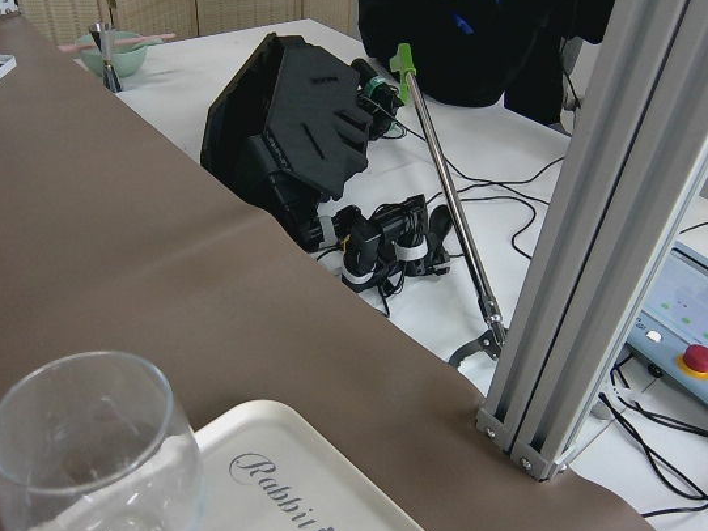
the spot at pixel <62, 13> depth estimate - 1.577 metres
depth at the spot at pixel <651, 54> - 0.272 metres
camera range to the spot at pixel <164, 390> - 0.230 metres
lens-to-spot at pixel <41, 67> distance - 0.943 metres
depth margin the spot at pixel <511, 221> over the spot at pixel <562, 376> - 0.510 metres
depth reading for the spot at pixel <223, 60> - 1.289 metres
